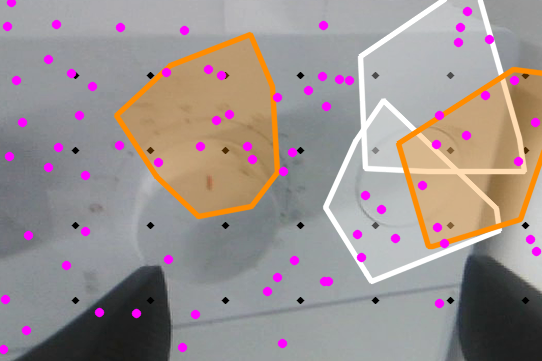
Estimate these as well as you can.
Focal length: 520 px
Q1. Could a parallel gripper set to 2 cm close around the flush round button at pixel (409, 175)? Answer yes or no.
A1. no

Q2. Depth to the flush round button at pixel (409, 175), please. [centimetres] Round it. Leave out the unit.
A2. 16

